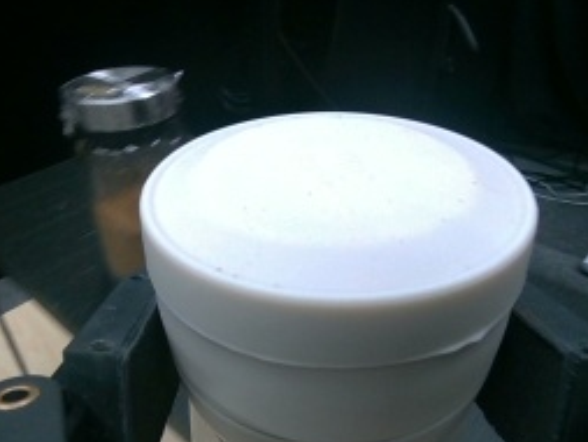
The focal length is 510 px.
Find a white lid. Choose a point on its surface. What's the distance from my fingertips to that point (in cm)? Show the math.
Where the fingertips would meet: at (313, 294), depth ≈ 11.2 cm
White lid: at (338, 224), depth ≈ 6.7 cm
Forward = object depth - fingertip depth = 6.7 - 11.2 = -4.5 cm
Right of the fingertips ≈ 0.0 cm
Down from the fingertips ≈ -1.2 cm
Straight-line distance = √(forward² + right² + down²) = √((-4.5)² + 0.0² + (-1.2)²) = 4.7 cm
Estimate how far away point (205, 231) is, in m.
0.066
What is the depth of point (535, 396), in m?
0.077
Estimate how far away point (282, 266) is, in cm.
6.1
